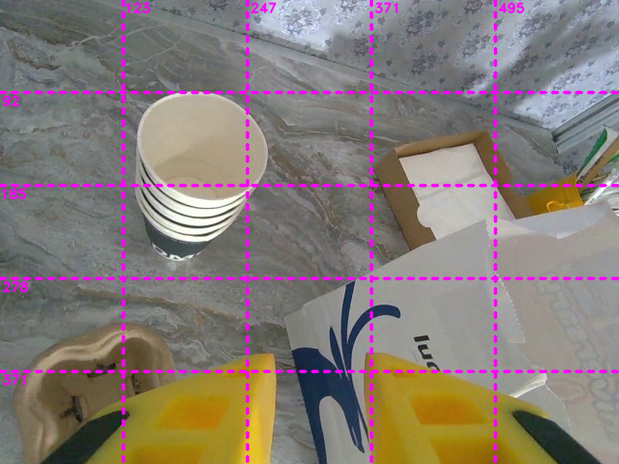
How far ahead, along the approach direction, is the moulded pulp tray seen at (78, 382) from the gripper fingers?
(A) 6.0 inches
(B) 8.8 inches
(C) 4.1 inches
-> A
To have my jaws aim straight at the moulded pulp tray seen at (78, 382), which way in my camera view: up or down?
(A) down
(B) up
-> A
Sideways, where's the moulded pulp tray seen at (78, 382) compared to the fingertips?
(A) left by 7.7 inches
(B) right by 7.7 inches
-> A
